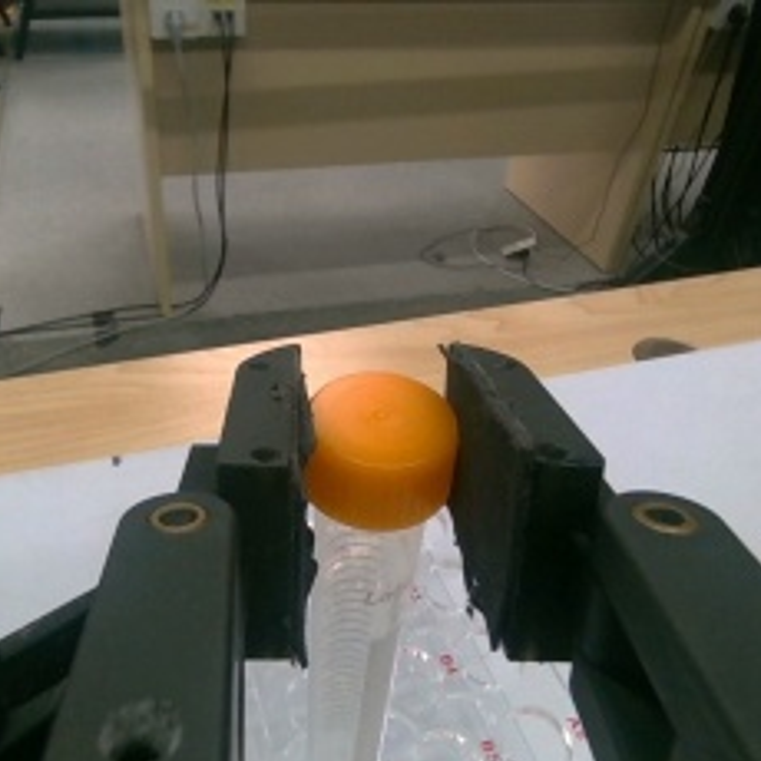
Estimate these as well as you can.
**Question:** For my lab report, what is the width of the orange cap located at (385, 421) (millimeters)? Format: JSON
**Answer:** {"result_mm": 18}

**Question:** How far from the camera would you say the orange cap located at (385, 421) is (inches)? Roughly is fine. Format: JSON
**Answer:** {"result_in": 4}

